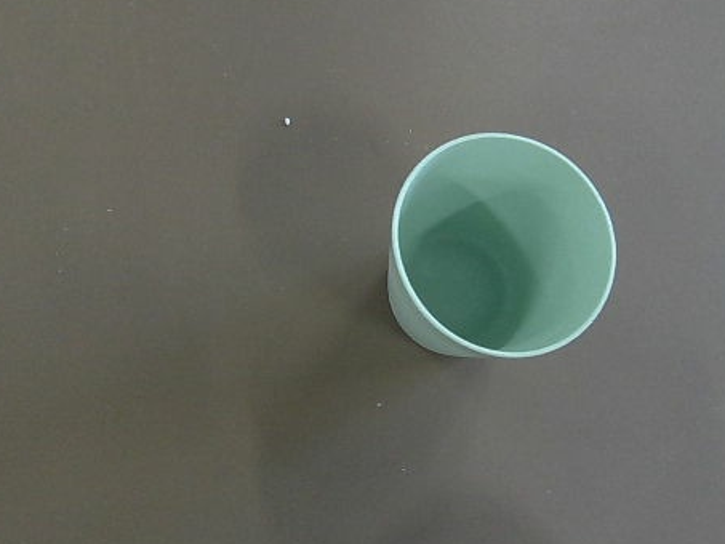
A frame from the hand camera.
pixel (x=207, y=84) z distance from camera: 33 cm
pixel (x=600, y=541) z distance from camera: 30 cm
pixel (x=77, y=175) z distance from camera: 32 cm
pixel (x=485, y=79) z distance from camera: 35 cm
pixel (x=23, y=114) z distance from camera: 32 cm
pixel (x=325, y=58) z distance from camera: 34 cm
